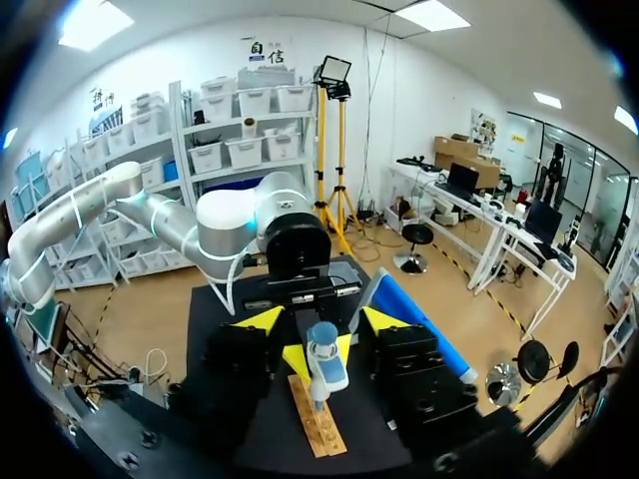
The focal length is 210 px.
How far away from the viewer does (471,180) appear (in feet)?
5.309

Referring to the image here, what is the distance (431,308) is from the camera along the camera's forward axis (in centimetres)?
151.8

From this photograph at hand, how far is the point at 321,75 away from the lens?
4.064ft

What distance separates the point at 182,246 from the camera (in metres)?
0.361

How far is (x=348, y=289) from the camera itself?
23.7 centimetres

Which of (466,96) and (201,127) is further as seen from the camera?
(466,96)

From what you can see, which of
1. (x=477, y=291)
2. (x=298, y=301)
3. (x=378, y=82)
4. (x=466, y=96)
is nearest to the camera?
(x=298, y=301)

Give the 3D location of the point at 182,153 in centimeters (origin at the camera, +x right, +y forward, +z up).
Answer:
(-114.9, 133.6, 65.2)

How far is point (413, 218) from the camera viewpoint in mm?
2415

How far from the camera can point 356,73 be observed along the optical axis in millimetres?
1935

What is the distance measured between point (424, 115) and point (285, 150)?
2.266m

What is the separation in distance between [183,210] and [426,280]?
198.3cm

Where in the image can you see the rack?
[315,424]

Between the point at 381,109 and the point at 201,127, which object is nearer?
the point at 201,127

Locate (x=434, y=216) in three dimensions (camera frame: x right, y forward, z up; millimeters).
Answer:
(1604, 2751, 255)

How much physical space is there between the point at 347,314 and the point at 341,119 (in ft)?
5.797

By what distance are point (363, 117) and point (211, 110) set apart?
1.725m

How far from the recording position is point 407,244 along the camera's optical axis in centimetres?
232.5

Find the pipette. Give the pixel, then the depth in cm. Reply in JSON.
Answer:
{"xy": [324, 374], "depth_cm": 12.7}
